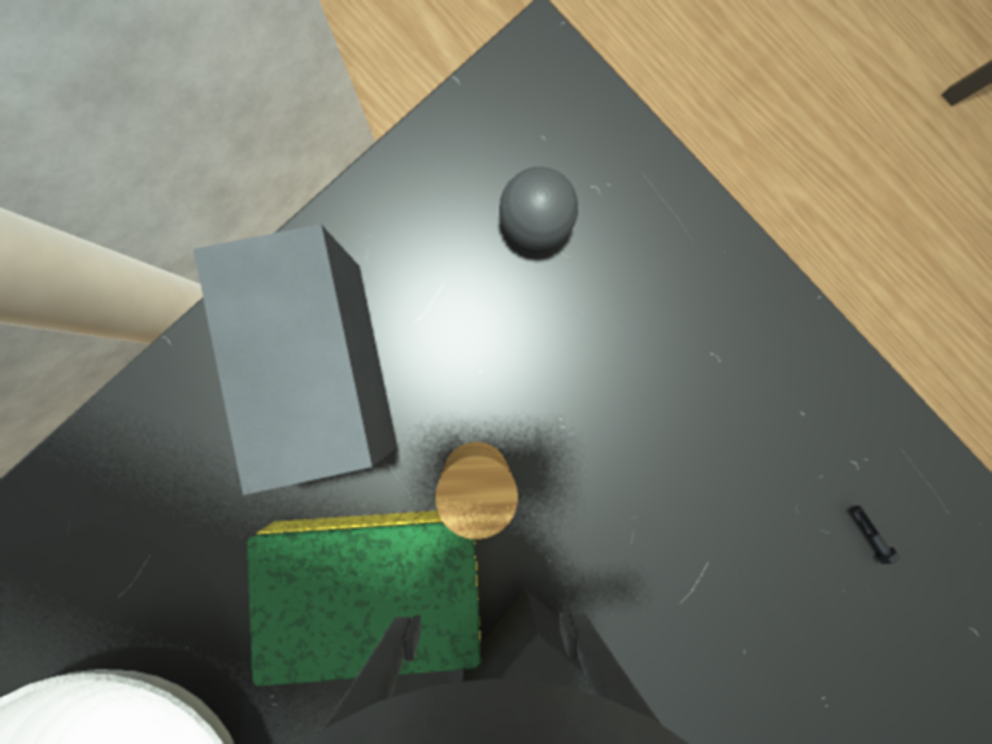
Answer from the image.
The block at column 295, row 357 is on the left or the right of the end effector?

Left.

how much left or right till im lined up with the sponge at column 355, row 594
(Unit: cm) A rough figure will do. Write numbers in words.

Six centimetres to the left.

Where's the bolt at column 874, row 537 relative to the claw, left or right?

Right.

Lateral offset, tool tip to the ball at column 538, row 208 in cm? A rough figure will do. Write numbers in words.

Two centimetres to the right.

how should the end effector move to reach point column 375, row 361, relative to itself
(Unit: cm) A rough figure will do. Write numbers in words.

Six centimetres to the left, eight centimetres up and twelve centimetres forward.

